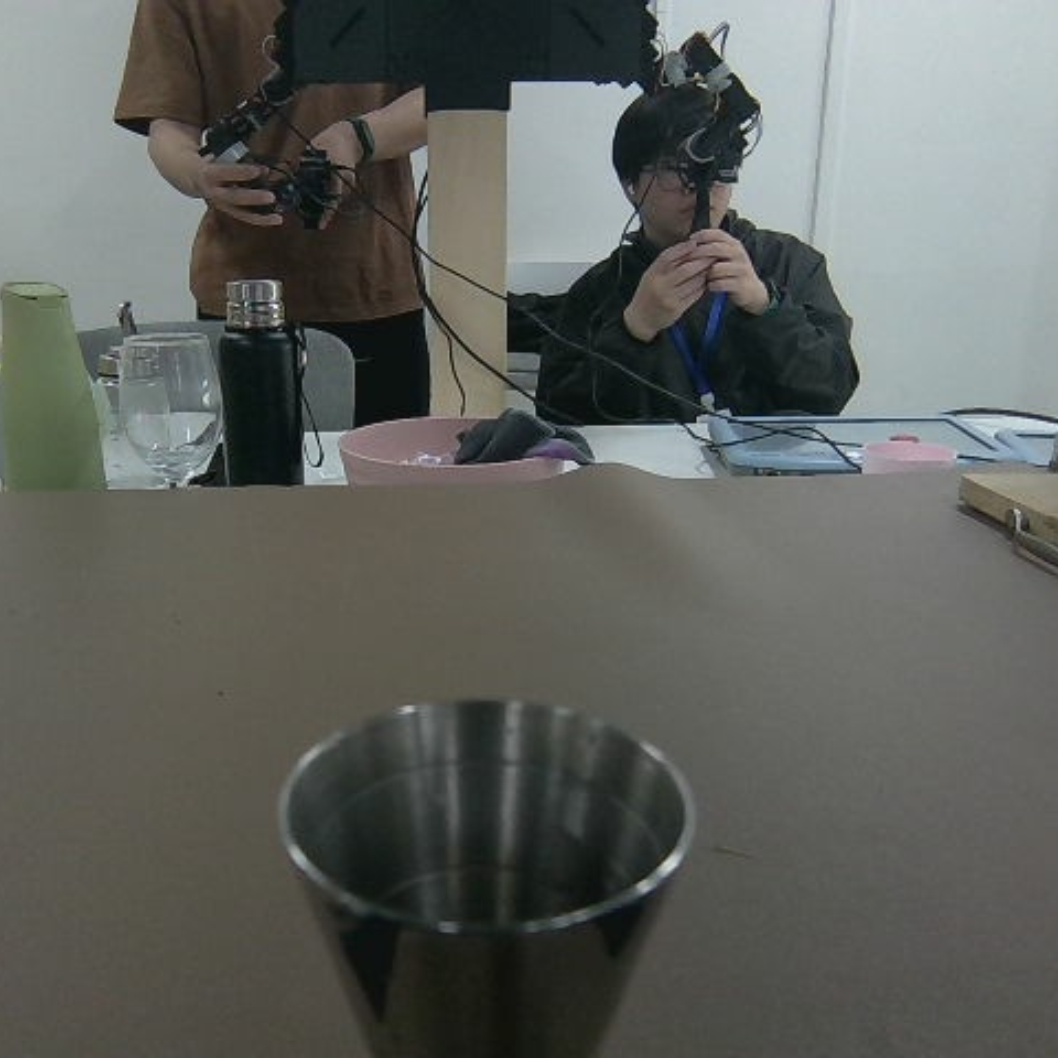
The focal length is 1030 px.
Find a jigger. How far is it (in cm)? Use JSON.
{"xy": [486, 849], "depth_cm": 21.1}
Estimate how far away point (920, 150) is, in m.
2.580
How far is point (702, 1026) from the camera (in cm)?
23.8
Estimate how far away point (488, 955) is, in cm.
16.1
